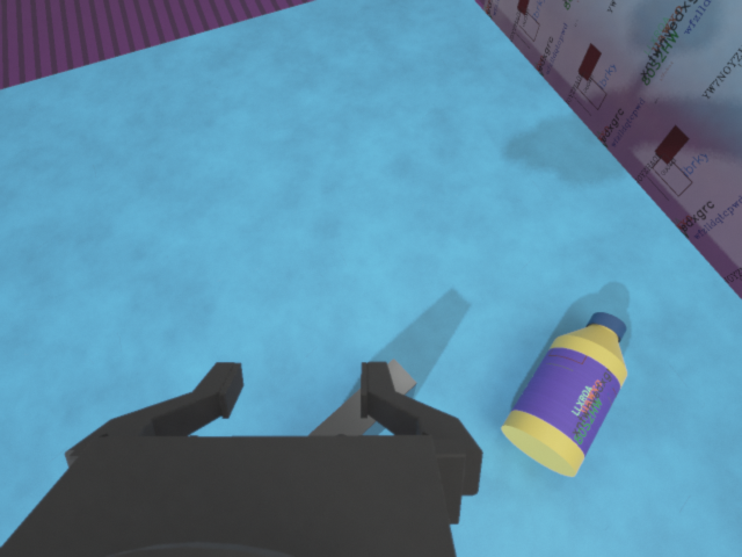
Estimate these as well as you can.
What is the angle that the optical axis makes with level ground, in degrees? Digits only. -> 64
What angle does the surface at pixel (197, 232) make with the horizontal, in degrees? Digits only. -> 0
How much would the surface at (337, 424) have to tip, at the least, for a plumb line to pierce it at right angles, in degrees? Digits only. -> 0
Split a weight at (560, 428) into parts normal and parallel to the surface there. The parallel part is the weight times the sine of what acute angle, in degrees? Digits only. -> 1
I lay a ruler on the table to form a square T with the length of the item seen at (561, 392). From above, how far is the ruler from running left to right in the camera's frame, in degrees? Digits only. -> 42
